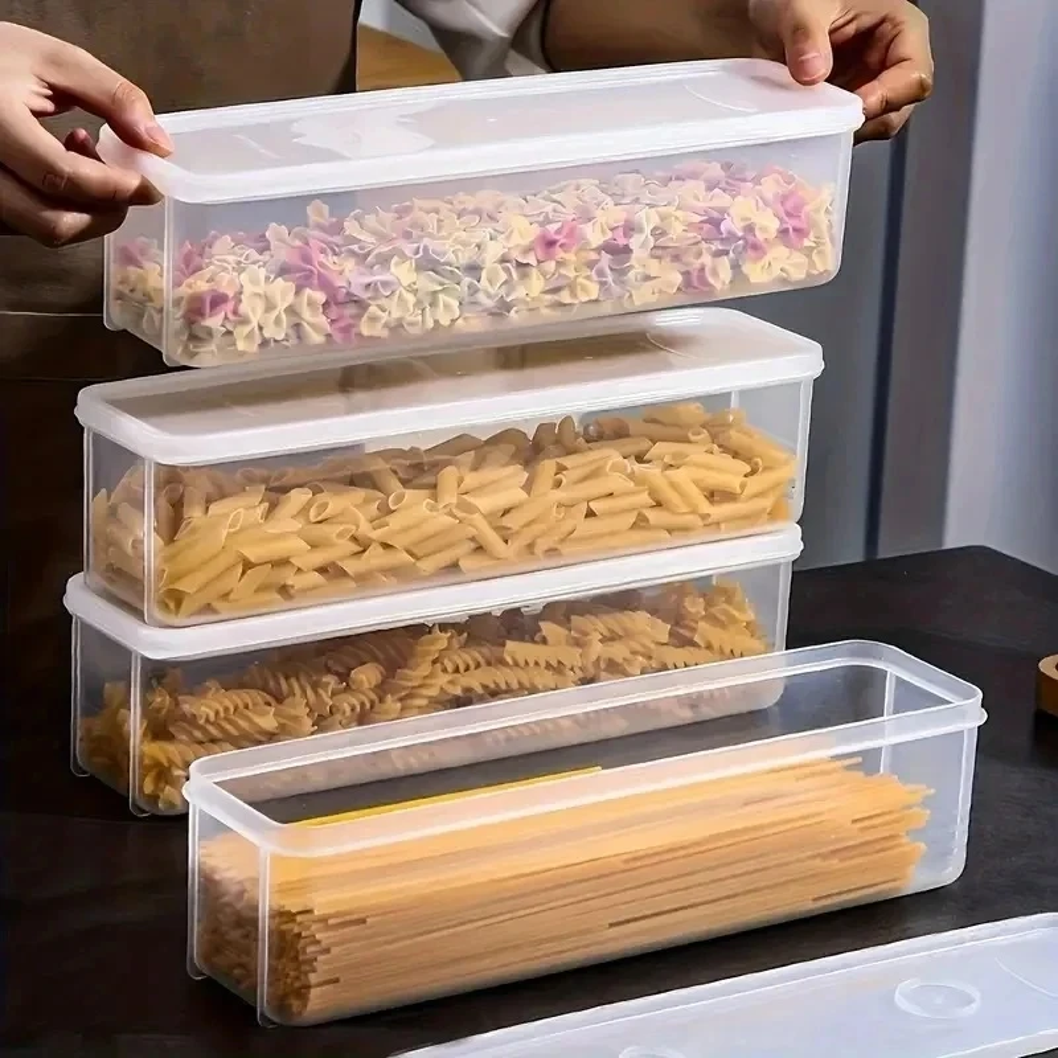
What would a ruler say the clear plastic container seen at [575, 828] is, lengthwise? Tell me briefly.
I'd guess 10.8 in.
Estimate the actual length of the translucent white lid seen at [480, 128]. Tell me briefly.
Around 11.2 in, longest side.
